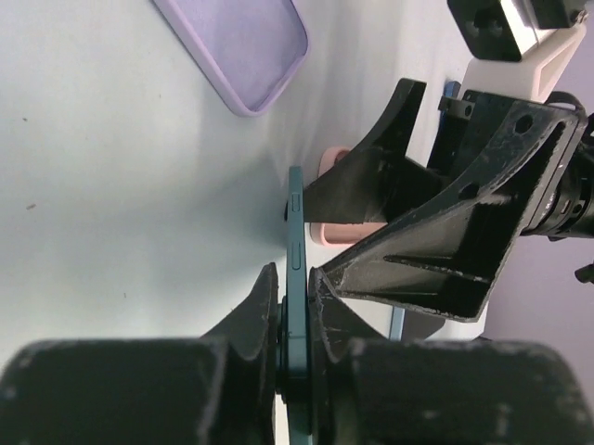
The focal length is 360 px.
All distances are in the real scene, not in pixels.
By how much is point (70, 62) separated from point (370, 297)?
16.2 centimetres

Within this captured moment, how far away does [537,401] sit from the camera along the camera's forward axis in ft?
0.099

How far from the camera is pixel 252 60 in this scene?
20.5cm

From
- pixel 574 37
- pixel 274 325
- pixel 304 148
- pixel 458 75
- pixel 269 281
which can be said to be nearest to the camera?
pixel 274 325

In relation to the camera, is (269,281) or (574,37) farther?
(574,37)

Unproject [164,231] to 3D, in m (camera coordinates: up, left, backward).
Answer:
(-0.004, 0.068, -0.182)

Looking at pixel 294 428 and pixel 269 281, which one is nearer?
pixel 294 428

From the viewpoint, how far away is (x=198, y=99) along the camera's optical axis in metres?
0.186

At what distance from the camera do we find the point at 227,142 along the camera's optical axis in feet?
0.667

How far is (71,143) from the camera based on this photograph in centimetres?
14.6

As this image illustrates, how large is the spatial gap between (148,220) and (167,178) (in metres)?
0.023

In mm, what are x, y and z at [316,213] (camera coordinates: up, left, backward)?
(7, -11, -248)

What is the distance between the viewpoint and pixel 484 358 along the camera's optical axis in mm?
32

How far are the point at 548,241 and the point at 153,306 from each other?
0.799 m

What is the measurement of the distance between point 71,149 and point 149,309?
0.271ft

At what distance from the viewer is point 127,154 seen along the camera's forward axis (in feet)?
0.536

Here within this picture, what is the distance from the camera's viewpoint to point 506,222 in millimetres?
160
